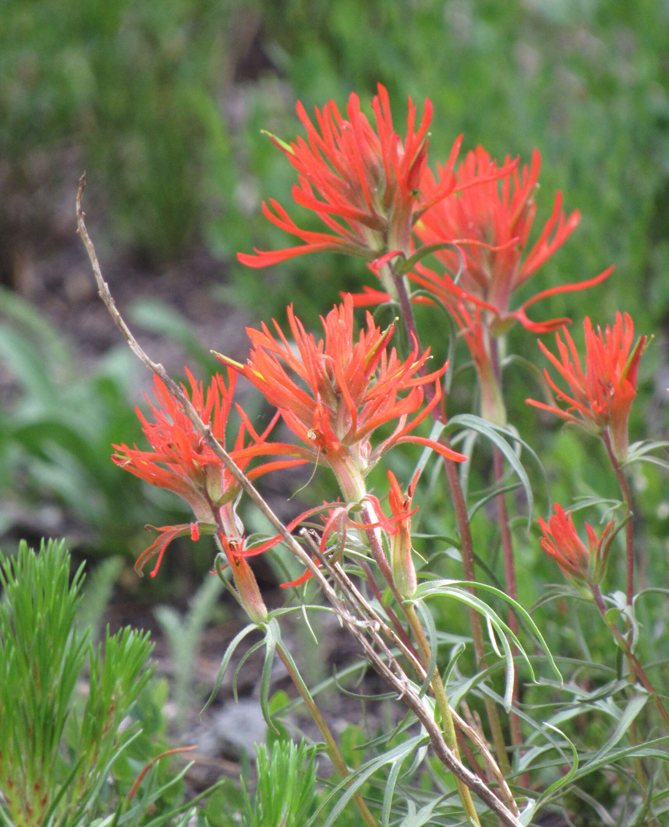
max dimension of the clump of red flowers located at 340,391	0.06 metres
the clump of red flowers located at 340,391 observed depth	0.29 metres
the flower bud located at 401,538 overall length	0.03 metres
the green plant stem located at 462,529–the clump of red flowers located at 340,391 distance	0.08 metres
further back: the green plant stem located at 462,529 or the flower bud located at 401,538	The green plant stem
